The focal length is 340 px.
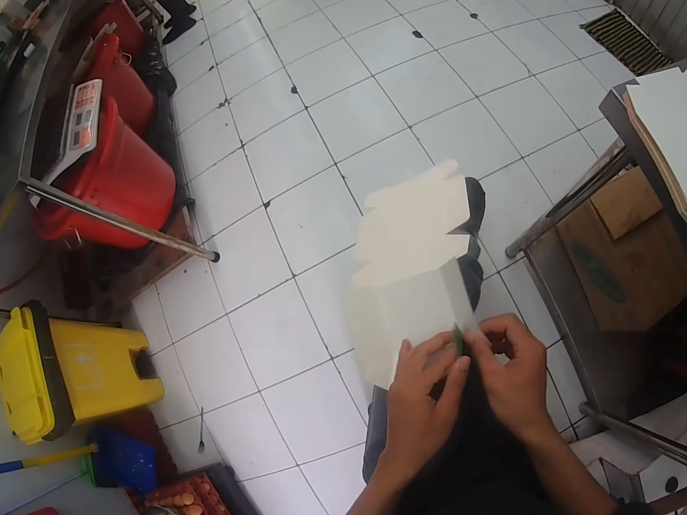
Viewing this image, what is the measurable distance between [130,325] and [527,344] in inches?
61.62

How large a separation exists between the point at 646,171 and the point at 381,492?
0.457m

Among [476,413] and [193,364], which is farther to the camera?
[193,364]

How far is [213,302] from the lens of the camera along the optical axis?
122.3 centimetres

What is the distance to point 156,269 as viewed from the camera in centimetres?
118.4

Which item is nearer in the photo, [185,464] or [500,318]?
[500,318]

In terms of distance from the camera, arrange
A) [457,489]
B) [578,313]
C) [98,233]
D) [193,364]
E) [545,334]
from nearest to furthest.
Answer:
[457,489], [578,313], [545,334], [98,233], [193,364]

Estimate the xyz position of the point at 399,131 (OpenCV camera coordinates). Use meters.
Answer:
(0.200, -0.461, 1.182)

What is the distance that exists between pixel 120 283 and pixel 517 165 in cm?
156.7

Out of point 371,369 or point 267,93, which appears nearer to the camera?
point 371,369

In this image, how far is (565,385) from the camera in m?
0.880

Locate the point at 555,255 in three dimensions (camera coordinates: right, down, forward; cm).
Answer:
(58.6, -0.3, 81.8)

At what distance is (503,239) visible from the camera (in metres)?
1.023

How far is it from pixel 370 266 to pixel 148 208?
3.179 ft

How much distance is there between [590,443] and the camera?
684 millimetres

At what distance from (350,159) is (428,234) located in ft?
2.784

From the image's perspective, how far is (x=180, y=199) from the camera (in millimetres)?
1199

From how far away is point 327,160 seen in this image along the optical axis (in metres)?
1.214

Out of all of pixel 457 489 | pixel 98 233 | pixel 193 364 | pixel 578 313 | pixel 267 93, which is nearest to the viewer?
pixel 457 489

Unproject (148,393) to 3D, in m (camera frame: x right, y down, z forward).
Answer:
(-0.797, 0.543, 1.137)

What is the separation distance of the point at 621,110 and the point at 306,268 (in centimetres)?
101.7

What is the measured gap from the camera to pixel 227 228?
4.162 feet

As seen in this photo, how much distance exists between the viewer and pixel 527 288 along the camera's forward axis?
37.39 inches
